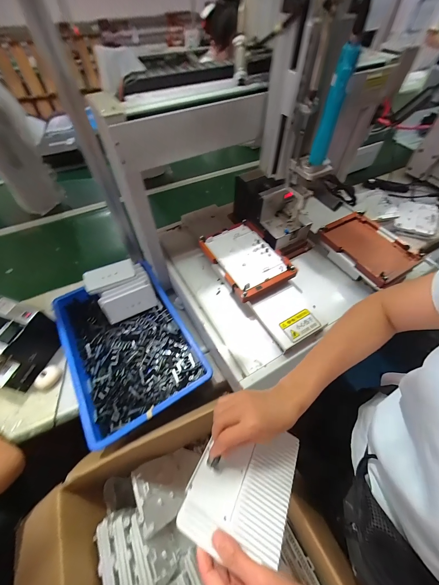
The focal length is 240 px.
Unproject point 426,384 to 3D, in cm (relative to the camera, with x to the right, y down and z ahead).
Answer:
(21.8, 9.7, 24.9)

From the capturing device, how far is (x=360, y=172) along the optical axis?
1.138 m

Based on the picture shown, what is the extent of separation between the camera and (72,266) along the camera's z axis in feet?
2.898

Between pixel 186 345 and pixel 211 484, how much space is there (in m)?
0.359

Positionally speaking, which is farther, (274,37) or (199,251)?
(199,251)

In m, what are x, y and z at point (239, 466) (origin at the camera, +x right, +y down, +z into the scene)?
(0.030, 0.257, 0.350)

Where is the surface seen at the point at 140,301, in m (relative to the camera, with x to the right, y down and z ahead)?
(-0.232, 0.027, 0.694)

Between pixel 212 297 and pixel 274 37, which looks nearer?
pixel 274 37

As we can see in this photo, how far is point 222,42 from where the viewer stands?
1.191 metres

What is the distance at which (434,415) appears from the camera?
0.752ft

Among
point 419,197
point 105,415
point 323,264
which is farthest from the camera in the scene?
point 419,197

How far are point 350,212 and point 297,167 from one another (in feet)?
1.295

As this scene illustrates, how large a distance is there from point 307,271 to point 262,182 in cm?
26.6

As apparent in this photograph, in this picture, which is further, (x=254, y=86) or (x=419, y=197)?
(x=419, y=197)

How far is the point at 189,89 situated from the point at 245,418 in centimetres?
56.2

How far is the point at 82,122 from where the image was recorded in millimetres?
461

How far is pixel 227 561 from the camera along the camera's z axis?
0.844ft

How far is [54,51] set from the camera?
15.32 inches

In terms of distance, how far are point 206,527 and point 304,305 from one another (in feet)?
1.461

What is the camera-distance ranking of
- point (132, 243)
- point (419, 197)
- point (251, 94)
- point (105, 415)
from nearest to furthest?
point (251, 94) < point (105, 415) < point (132, 243) < point (419, 197)

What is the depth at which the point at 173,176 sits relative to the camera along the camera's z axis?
114.4cm

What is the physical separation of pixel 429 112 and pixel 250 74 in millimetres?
1327

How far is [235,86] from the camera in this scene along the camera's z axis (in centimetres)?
45.0
